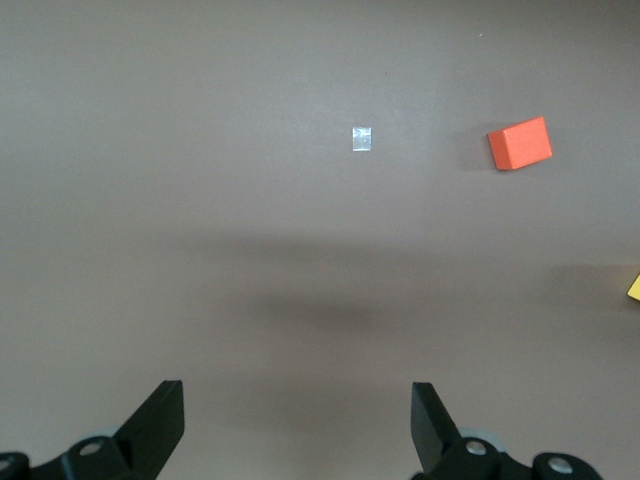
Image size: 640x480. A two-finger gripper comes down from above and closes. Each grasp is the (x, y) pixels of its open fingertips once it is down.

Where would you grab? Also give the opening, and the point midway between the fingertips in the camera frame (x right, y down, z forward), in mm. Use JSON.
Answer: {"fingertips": [[508, 119], [528, 167]], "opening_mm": 66, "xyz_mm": [247, -127, 486]}

